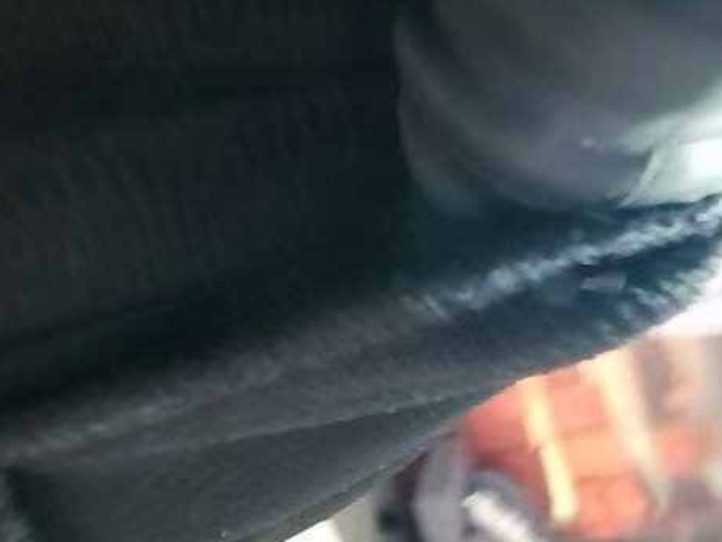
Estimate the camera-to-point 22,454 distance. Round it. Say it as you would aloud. six centimetres
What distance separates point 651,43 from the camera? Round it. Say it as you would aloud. six centimetres
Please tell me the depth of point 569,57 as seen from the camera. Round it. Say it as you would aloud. six centimetres
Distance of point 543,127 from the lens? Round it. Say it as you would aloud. seven centimetres
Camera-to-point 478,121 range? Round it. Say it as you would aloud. seven centimetres
